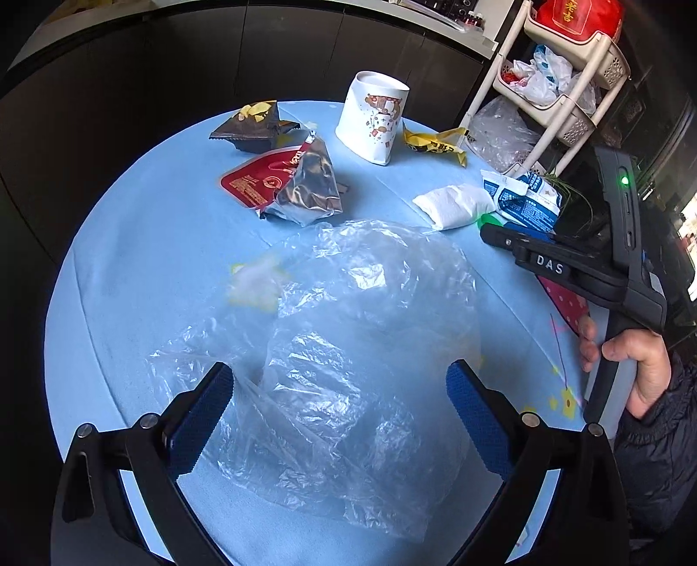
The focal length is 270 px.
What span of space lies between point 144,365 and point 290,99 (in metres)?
0.97

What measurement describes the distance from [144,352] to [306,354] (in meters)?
0.09

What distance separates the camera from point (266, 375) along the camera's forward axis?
0.13m

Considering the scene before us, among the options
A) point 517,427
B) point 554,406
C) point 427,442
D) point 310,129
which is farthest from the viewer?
point 310,129

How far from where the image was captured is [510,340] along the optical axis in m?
0.18

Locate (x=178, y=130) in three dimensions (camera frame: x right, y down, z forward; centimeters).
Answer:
(-59.1, -58.6, 70.4)

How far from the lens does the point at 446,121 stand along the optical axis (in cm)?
96.0

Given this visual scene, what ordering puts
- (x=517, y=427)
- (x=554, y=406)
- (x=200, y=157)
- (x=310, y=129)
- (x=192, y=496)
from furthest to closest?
(x=310, y=129)
(x=200, y=157)
(x=554, y=406)
(x=192, y=496)
(x=517, y=427)

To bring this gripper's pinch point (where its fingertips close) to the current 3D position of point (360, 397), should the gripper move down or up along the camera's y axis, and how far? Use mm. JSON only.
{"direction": "down", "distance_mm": 19}

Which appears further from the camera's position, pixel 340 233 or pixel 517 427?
pixel 340 233

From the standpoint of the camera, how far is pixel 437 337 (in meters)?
0.16

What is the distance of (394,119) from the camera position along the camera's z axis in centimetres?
20.8

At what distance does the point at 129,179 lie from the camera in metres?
0.17

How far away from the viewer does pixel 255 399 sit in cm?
12.0

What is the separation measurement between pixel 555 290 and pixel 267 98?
38.27 inches

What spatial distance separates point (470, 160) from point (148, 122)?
37.88 inches

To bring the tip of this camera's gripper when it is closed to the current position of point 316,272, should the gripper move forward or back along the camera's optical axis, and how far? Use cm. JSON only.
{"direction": "forward", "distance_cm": 3.4}

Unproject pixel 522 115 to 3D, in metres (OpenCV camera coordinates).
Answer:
(0.621, -0.609, 0.605)

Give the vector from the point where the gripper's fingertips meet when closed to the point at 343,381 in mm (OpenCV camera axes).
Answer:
(2, 11, 2)

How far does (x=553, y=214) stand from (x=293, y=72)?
2.865ft

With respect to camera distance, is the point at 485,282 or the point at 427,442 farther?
the point at 485,282

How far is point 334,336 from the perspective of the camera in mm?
146

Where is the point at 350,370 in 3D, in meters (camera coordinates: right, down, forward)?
(0.005, 0.041, 0.137)

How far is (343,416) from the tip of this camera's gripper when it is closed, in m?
0.03

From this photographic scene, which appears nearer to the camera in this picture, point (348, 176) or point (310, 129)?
point (348, 176)

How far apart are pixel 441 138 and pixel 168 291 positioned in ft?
1.02

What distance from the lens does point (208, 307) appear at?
0.448 feet
